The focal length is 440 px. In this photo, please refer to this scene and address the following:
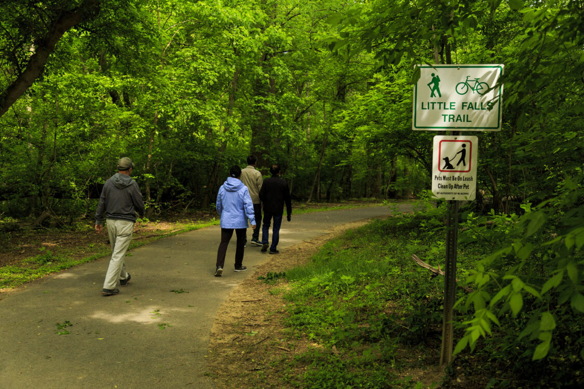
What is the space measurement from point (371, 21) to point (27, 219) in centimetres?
1460

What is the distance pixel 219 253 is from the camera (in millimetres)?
8234

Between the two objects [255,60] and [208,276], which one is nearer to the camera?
[208,276]

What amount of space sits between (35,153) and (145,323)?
8.93m

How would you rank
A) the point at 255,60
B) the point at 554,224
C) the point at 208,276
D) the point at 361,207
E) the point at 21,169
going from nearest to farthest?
the point at 554,224 → the point at 208,276 → the point at 21,169 → the point at 255,60 → the point at 361,207

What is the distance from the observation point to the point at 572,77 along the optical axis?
2.97 m

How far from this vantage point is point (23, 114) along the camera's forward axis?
40.7ft

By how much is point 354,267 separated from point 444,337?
3807 millimetres

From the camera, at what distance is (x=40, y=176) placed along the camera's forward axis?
1240 centimetres

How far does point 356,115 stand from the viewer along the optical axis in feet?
40.8

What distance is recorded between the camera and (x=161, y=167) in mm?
16328

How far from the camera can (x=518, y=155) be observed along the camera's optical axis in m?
3.41

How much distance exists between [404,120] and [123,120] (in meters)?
8.33

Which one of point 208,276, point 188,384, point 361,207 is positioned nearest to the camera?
point 188,384

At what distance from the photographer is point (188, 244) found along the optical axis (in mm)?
11258

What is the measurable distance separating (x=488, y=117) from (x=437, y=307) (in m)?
2.44

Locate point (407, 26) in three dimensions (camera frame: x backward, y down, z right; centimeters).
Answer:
(-354, -135, 93)

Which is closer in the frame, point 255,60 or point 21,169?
point 21,169

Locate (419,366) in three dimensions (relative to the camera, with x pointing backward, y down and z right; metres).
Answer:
(-4.20, 1.64, 1.21)

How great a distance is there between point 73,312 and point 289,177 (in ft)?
65.9

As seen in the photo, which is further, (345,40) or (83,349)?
(83,349)

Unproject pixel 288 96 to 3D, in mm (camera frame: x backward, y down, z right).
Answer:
(-18516, -4105, -152)

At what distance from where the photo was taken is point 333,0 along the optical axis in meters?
22.3
